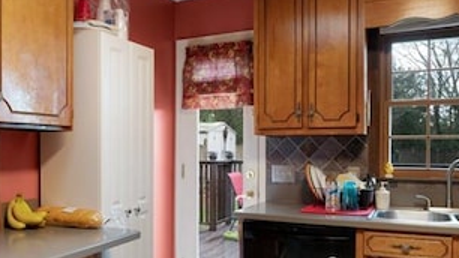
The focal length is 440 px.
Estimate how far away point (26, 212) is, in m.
2.053
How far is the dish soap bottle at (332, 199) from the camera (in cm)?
268.2
